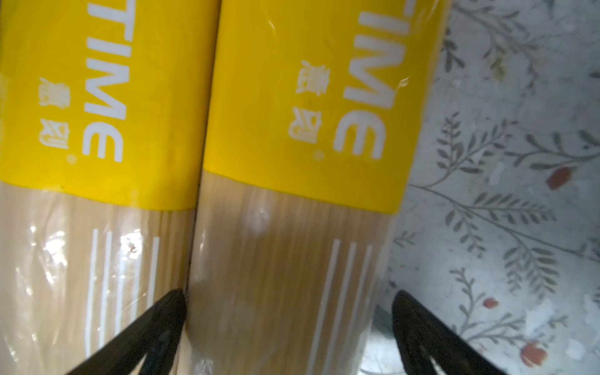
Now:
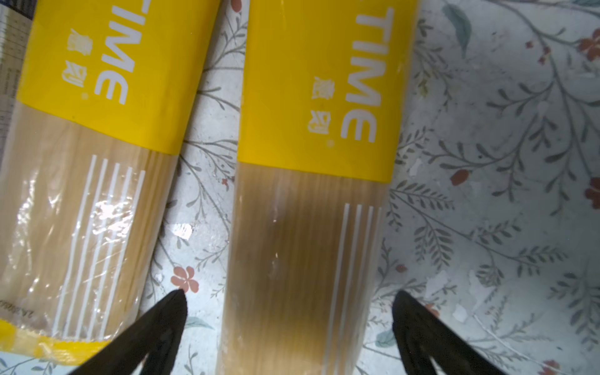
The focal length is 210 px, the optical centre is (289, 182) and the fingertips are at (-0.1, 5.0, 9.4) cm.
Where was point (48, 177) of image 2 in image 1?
[44, 264]
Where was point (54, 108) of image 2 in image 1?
[38, 181]
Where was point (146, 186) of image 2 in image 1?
[162, 256]
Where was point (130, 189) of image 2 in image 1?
[144, 264]
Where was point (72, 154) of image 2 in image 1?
[68, 232]
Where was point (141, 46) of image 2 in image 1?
[131, 84]
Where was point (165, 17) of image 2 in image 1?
[156, 41]
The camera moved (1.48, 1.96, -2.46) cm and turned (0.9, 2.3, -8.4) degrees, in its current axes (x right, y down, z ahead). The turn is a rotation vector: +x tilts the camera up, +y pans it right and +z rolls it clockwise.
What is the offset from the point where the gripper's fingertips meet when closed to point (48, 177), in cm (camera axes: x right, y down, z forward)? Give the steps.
Same point in image 1: (44, 264)
Lens distortion: small
Without the rotation = (44, 264) rotated by (-0.9, -2.3, 8.4) degrees = (11, 233)
Parallax in y = 233 - 177 = 56 px
Pixels from centre = 233 - 182 = 51 px
Depth = (focal length × move down - pixels from centre × move ahead) / parallax = (210 × 1.96 - 51 × (-2.46)) / 56 = (411.6 - (-125.46)) / 56 = 537.06 / 56 = 9.6 cm
Right of the camera = (x - centre x) × depth / focal length = (48 - 289) × 9.6 / 210 = -11.0 cm
Down from the camera = (y - centre y) × depth / focal length = (177 - 182) × 9.6 / 210 = -0.2 cm
Offset = (right, down, depth) - fingertips = (-11.0, -0.2, 9.6) - (-0.1, 5.0, 9.4) = (-10.9, -5.2, 0.2) cm
Would the fingertips close on that exact spot? no
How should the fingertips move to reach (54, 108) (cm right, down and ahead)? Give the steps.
Same point in image 1: (38, 181)
Lens distortion: small, but non-square pixels can throw off triangulation
Depth ≈ 10.0 cm
Right of the camera ≈ -11.2 cm
Down from the camera ≈ -3.3 cm
Offset = (right, down, depth) - fingertips = (-11.2, -3.3, 10.0) - (-0.1, 5.0, 9.4) = (-11.1, -8.3, 0.6) cm
Would the fingertips close on that exact spot? no
